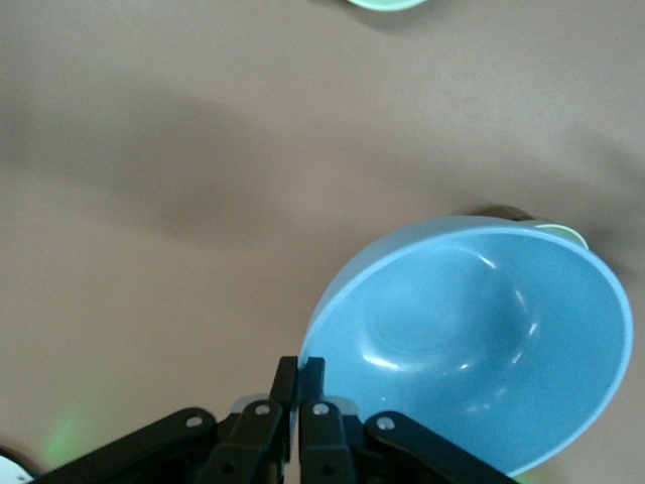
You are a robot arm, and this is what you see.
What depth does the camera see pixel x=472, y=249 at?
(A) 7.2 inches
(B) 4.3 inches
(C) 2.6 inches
A
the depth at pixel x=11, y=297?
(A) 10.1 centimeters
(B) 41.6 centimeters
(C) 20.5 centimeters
B
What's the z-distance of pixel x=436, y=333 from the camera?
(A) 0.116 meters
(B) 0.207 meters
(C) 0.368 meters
B
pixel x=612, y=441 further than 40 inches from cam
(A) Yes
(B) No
B
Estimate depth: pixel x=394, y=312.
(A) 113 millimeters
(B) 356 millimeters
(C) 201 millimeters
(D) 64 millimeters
C
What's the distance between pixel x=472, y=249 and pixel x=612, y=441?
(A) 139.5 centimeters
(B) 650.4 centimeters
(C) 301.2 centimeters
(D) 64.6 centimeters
D
